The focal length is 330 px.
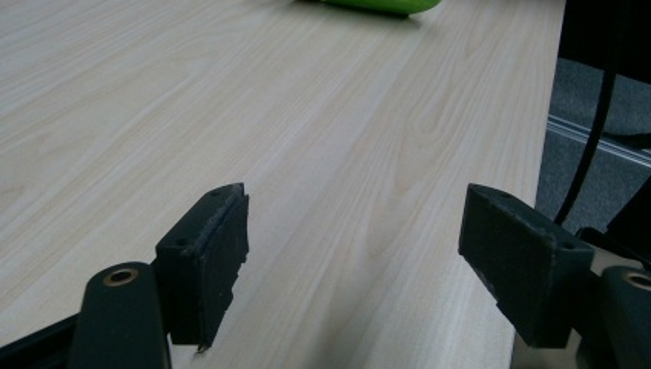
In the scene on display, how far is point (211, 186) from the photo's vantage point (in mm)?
176

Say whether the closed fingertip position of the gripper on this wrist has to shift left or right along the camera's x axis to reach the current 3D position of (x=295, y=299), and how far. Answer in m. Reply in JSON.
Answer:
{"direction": "left", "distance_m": 0.023}

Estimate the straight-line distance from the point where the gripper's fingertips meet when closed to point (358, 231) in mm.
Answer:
56

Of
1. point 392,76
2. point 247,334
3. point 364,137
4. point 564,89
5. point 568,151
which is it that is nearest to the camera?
point 247,334

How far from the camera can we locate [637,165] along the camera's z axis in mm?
1139

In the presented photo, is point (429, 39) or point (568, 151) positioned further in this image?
point (568, 151)

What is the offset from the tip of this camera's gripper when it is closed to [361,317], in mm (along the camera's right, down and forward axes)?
(6, 49, 29)

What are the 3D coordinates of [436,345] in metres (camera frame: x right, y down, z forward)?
(0.046, 0.067, 0.138)

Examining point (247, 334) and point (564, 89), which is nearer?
point (247, 334)

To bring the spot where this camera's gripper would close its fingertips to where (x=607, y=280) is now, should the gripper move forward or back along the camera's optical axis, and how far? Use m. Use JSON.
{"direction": "back", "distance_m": 0.050}

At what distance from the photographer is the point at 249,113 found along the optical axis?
0.211 metres

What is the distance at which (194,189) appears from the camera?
0.570 feet

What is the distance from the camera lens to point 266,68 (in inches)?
9.39

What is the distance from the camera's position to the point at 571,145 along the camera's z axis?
1173mm

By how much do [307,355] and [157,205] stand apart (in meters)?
0.103

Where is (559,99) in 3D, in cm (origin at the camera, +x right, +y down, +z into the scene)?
(93.5, -34.2, 132.2)

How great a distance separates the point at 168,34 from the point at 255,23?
68 mm

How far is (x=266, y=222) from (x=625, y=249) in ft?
1.278

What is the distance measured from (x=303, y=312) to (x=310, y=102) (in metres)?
0.135

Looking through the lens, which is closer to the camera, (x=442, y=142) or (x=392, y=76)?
(x=442, y=142)

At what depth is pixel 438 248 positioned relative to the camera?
16.4cm

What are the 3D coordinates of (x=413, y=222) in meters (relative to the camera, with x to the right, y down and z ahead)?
(0.045, 0.019, 0.172)

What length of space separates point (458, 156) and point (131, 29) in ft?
0.842

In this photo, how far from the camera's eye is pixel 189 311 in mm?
69

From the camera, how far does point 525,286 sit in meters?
0.075

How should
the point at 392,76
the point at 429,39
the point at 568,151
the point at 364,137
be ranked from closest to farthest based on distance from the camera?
the point at 364,137 → the point at 392,76 → the point at 429,39 → the point at 568,151

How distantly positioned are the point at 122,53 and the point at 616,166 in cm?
144.5
